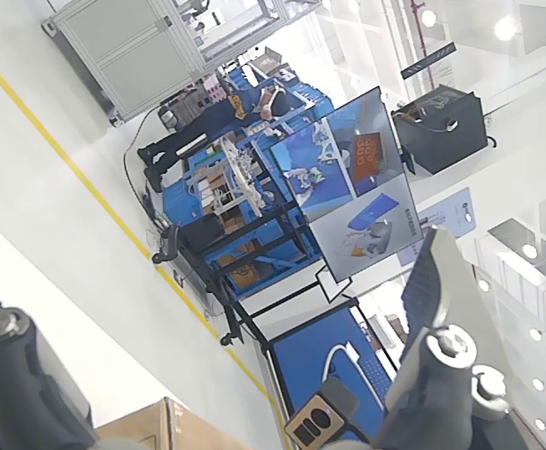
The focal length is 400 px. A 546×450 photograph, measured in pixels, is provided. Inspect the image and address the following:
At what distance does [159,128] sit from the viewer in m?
4.886

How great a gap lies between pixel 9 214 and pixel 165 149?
2132mm

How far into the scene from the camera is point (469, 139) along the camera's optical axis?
3656 millimetres

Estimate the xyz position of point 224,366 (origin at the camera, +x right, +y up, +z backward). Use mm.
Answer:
(-354, -1023, -2894)

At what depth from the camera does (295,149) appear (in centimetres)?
258.3

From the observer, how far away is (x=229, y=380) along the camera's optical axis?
2.863 metres

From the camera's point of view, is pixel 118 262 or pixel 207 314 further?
pixel 207 314

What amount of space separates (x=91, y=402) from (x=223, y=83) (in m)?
6.213

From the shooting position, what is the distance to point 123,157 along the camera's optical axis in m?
3.044

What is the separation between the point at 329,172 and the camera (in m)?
2.717

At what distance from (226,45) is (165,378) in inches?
104.47

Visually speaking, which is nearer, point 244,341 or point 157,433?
point 157,433

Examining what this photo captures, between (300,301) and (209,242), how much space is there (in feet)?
4.606

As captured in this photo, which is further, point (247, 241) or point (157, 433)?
point (247, 241)

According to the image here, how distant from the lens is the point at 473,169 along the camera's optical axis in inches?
142.88

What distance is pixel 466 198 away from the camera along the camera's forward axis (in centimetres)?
370.4

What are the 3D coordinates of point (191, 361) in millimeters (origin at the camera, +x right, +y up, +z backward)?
(-492, -830, -2396)

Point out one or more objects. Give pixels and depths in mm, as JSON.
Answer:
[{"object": "box", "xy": [189, 440], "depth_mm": 297}]
